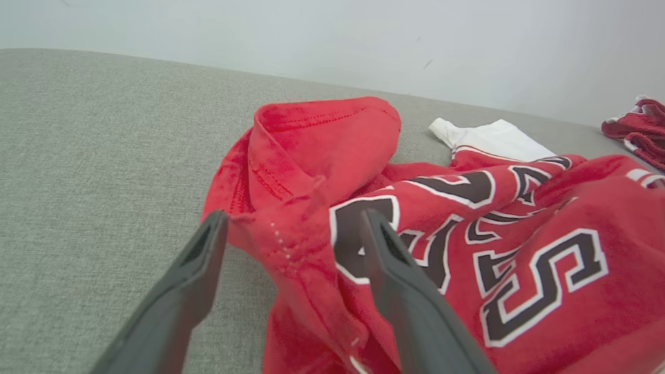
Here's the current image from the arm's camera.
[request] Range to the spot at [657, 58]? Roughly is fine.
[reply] 0.65 metres.
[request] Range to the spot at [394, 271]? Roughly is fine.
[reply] 0.08 metres.
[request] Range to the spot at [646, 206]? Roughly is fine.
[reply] 0.16 metres.
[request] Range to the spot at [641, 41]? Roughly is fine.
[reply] 0.62 metres.
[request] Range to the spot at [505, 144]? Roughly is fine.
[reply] 0.33 metres.
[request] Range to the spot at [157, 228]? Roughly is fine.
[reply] 0.16 metres.
